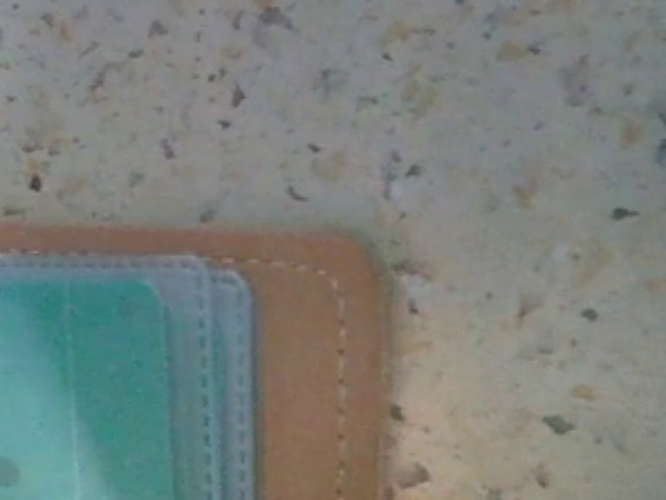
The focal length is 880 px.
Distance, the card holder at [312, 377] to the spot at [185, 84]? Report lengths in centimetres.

It comes to 4 cm.

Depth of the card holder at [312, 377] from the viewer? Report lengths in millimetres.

Its depth is about 94 mm.

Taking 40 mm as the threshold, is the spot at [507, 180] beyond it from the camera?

Yes

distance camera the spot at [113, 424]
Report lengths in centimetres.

10 cm, roughly.

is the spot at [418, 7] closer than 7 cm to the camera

No

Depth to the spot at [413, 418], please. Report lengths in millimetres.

Estimated at 93 mm.

